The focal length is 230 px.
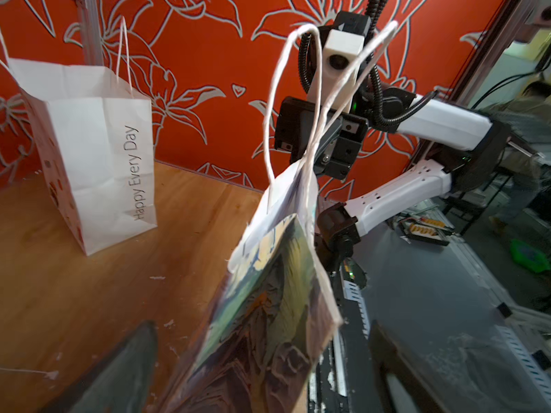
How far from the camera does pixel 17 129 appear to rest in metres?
0.506

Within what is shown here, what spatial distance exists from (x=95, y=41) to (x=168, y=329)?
76.9 cm

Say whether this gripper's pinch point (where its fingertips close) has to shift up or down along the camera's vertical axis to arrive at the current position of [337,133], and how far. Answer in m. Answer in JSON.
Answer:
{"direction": "up", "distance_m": 0.126}

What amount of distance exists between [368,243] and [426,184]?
26.2 cm

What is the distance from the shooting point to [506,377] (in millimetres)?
478

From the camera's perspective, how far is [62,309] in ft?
1.131

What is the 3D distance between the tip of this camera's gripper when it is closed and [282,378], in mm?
43

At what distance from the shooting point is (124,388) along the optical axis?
0.073 m

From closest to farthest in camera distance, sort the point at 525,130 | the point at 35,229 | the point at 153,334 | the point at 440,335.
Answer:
the point at 153,334
the point at 35,229
the point at 440,335
the point at 525,130

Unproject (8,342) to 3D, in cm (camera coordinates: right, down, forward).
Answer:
(-36.3, 17.3, 29.7)

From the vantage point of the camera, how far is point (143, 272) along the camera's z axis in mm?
430

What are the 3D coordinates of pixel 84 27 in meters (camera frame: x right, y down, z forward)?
(-0.533, -0.469, 0.599)

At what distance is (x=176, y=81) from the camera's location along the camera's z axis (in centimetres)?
68.1

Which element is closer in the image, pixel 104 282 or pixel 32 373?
pixel 32 373

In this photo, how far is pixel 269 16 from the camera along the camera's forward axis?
1.899 ft

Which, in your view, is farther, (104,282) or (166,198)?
(166,198)

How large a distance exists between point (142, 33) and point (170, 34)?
3.30 inches

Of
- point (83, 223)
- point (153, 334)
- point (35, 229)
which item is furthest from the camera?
point (35, 229)

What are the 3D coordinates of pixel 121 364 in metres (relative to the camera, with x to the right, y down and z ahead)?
(-0.049, 0.047, 0.072)

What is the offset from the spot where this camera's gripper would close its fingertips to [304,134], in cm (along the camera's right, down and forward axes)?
(4.0, -12.9, 17.9)

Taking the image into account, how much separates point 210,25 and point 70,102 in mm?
452

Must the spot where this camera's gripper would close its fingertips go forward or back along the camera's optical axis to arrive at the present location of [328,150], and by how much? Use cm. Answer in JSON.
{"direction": "forward", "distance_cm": 17.6}

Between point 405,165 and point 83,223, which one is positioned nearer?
point 83,223

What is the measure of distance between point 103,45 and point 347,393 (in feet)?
3.244

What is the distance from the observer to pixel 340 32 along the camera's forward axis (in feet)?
0.740

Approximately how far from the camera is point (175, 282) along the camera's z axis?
1.423 ft

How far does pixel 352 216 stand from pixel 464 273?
1.503ft
